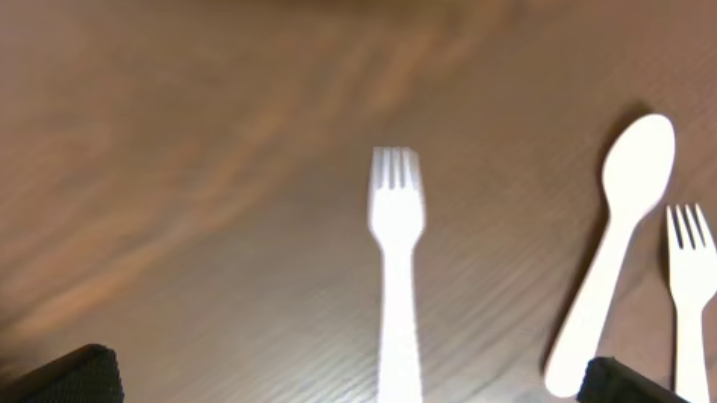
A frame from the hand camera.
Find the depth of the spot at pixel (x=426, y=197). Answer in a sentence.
The distance from the camera to the spot at pixel (x=426, y=197) is 10.7 inches.
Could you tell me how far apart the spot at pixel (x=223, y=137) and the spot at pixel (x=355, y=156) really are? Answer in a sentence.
The distance from the spot at pixel (x=223, y=137) to the spot at pixel (x=355, y=156) is 2.9 inches.
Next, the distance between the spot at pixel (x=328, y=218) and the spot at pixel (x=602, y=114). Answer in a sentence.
The distance from the spot at pixel (x=328, y=218) to the spot at pixel (x=602, y=114) is 6.3 inches.
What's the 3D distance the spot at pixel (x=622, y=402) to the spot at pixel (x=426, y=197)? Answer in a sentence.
The real-world distance between the spot at pixel (x=622, y=402) and the spot at pixel (x=426, y=197) is approximately 7.7 inches.
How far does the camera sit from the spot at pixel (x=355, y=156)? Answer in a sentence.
The z-distance from the camera to the spot at pixel (x=355, y=156) is 10.7 inches.
